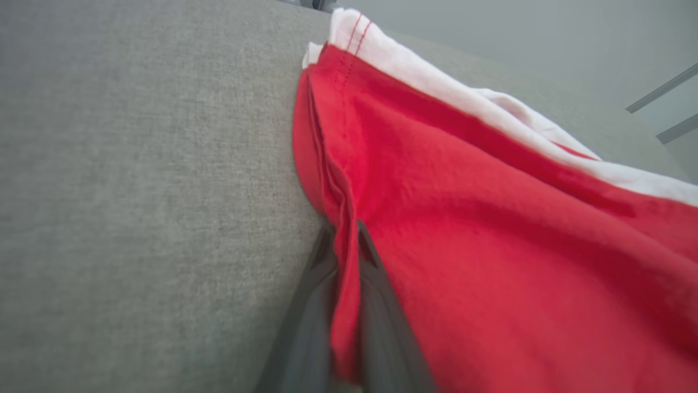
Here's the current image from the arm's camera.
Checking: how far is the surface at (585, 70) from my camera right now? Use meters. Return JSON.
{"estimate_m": 0.671}
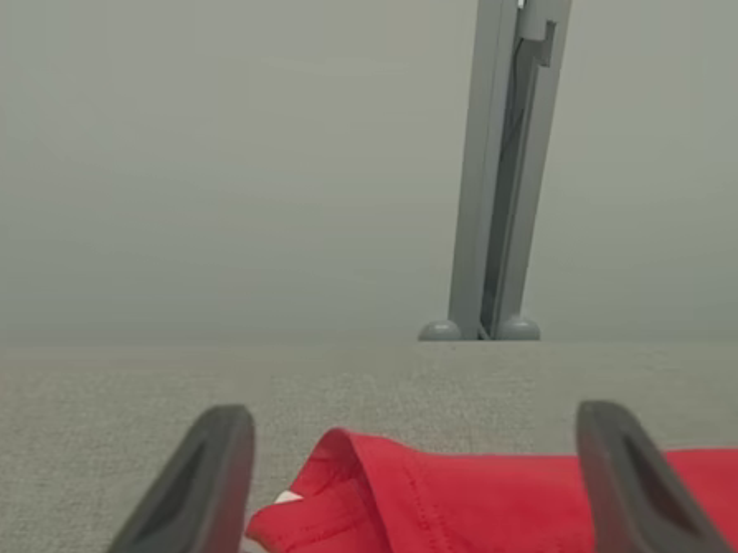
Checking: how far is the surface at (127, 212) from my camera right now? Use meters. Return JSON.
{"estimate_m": 0.703}
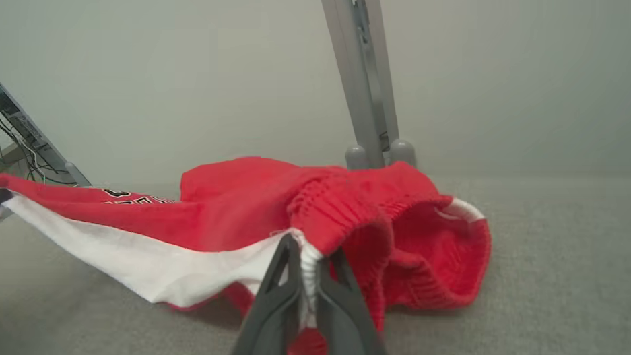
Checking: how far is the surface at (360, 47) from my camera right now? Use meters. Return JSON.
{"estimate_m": 0.494}
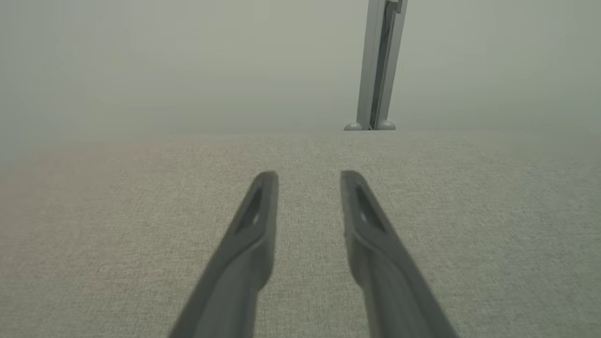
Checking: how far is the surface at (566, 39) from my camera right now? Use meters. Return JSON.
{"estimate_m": 0.670}
